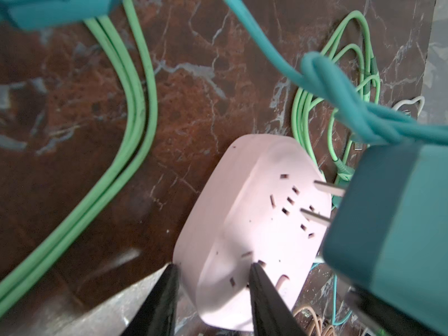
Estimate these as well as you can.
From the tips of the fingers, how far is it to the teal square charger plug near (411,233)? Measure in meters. approx 0.078 meters
